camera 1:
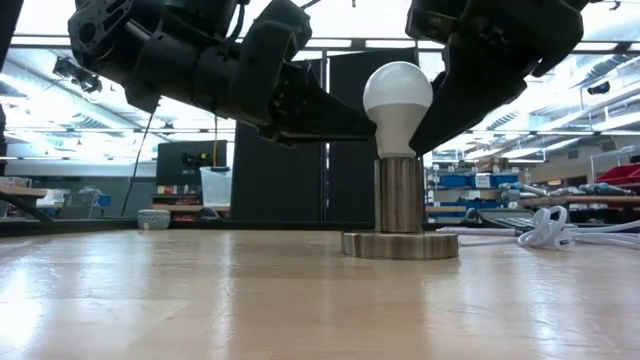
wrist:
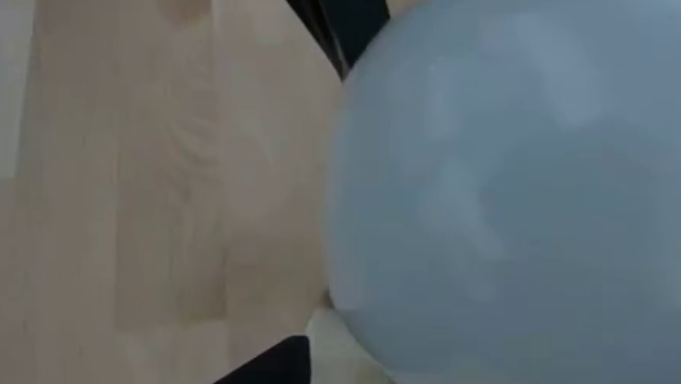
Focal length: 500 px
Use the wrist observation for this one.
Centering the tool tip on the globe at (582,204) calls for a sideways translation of 1.3 centimeters right.
